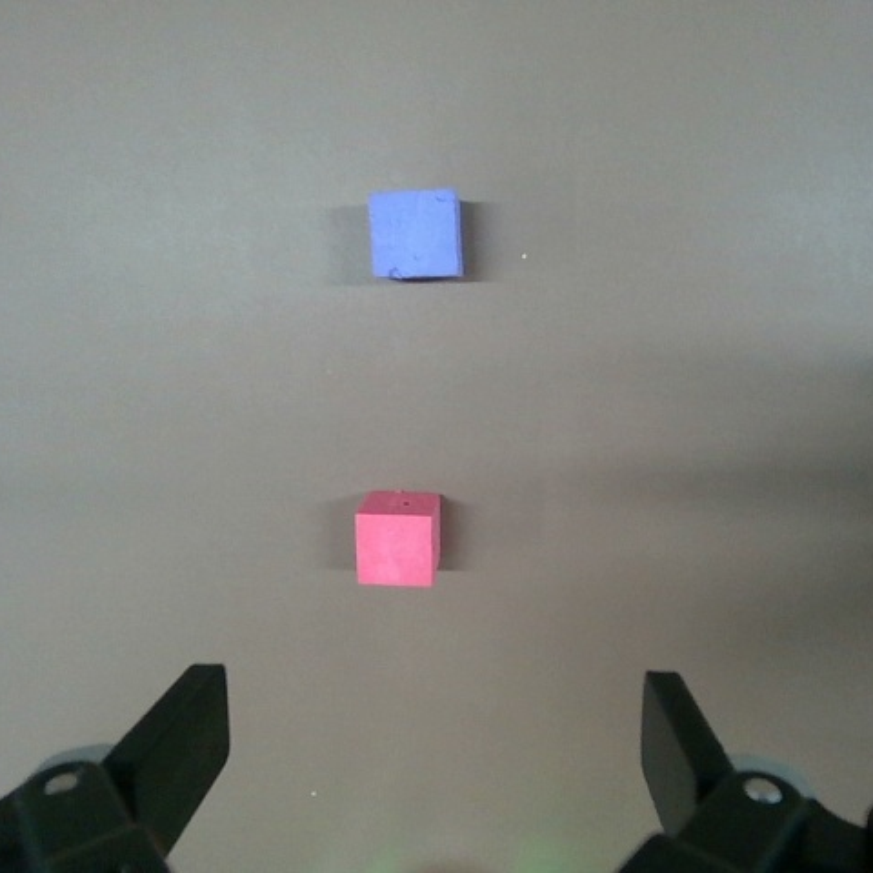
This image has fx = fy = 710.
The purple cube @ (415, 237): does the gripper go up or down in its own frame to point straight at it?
To aim directly at the purple cube @ (415, 237), the end effector must shift, in its own frame, up.

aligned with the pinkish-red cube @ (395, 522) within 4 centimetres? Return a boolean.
False

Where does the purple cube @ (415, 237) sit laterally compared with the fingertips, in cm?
Roughly 3.6 centimetres to the left for the purple cube @ (415, 237).

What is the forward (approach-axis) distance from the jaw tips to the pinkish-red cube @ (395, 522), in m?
Approximately 0.379 metres.

